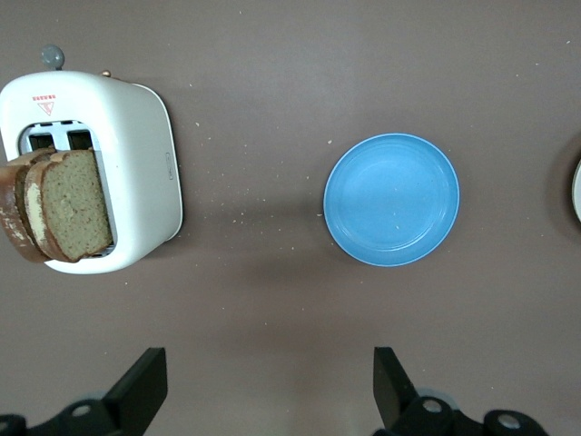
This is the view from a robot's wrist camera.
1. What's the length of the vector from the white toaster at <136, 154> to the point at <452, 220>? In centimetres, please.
Close to 43.9 centimeters.
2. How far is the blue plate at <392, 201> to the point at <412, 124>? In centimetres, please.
Approximately 11.5 centimeters.
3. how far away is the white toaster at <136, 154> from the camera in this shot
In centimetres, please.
It's 39.9 centimeters away.
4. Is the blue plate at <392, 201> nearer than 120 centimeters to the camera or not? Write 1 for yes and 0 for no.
1
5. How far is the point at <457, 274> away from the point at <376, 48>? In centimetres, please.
About 36.9 centimeters apart.
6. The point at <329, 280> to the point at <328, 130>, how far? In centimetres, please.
Somewhere around 23.7 centimeters.
